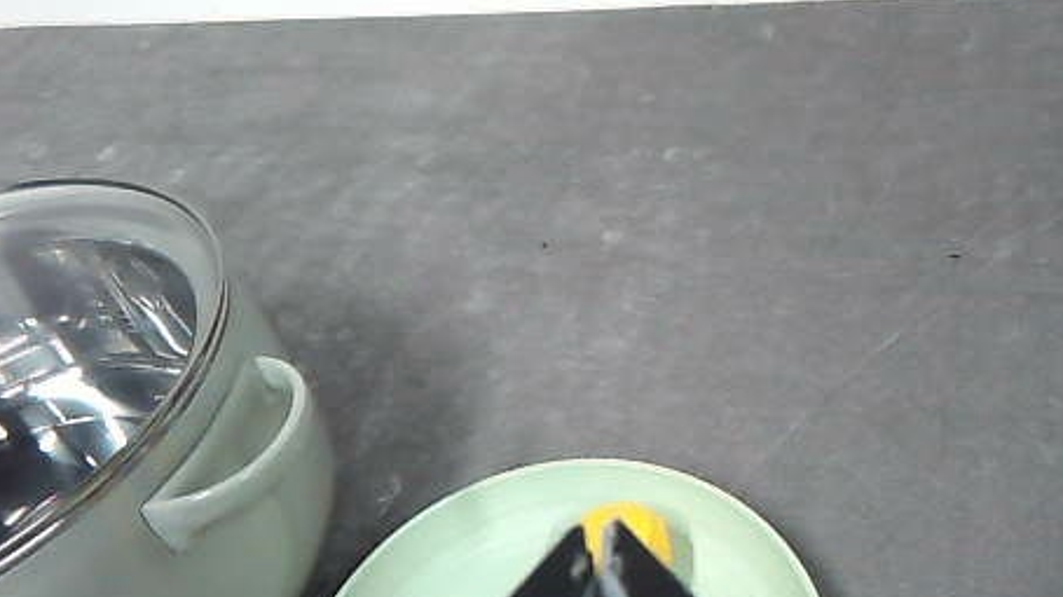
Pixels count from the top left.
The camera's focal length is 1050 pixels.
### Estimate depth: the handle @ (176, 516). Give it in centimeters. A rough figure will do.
34 centimeters or so.

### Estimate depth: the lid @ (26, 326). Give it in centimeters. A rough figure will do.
48 centimeters or so.

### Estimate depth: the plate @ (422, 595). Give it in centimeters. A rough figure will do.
43 centimeters or so.

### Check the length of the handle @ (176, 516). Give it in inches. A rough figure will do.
It's 3 inches long.

